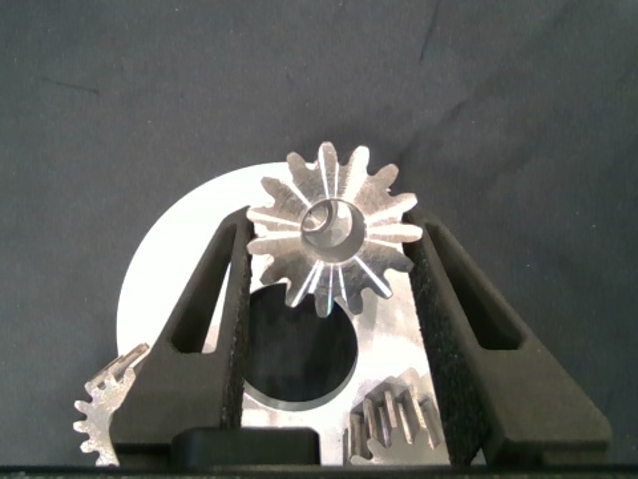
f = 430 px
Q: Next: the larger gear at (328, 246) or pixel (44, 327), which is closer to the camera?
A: The larger gear at (328, 246).
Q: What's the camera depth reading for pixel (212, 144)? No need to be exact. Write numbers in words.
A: Sixteen centimetres.
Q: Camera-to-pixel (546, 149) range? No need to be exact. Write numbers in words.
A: Sixteen centimetres.
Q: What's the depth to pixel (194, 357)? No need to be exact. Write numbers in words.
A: Seven centimetres.
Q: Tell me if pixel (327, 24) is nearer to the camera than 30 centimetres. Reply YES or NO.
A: YES.
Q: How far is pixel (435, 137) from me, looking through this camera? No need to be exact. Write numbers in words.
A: Sixteen centimetres.
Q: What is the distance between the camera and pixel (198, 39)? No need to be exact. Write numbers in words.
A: Sixteen centimetres.
